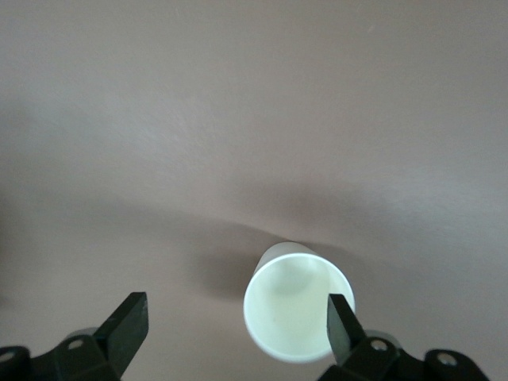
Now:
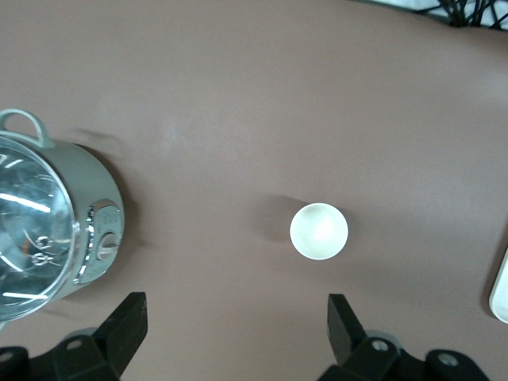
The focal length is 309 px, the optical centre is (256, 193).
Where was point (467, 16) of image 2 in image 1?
out of view
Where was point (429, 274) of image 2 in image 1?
[473, 353]
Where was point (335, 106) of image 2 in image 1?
[333, 73]
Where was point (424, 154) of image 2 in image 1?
[474, 160]
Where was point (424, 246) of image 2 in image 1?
[466, 309]
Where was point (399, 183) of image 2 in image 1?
[433, 207]
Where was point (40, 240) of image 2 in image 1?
out of view
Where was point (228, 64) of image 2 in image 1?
out of view
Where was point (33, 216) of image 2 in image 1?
out of view
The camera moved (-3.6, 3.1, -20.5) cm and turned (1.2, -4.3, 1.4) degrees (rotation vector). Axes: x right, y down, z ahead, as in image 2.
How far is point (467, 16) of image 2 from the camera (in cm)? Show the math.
In image 1: out of view, so can't triangulate
Depth by eye ≈ 45.7 cm
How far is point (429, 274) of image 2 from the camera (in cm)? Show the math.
In image 1: (473, 353)
Lens distortion: small
Without the rotation = (473, 353) rotated by (-1.2, 4.3, -1.4) degrees = (517, 365)
Disparity in y = 365 − 274 = 91 px
Pixels from centre = 365 − 193 = 172 px
Depth = (focal length × move down − pixels from centre × move ahead) / disparity = (309 × 3.1 − 172 × (-20.5)) / 91 = (957.9 − (-3526)) / 91 = 4483.9 / 91 = 49.3 cm
